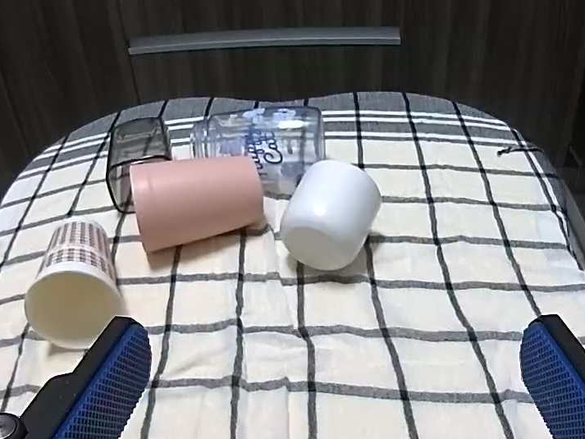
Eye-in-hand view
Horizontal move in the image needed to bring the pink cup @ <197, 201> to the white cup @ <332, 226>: right.
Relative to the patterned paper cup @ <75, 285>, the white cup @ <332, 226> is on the right in the image.
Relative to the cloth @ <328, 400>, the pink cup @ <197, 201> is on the left in the image.
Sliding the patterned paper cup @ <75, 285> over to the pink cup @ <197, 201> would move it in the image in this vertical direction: up.
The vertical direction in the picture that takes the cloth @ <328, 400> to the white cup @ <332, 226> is up.
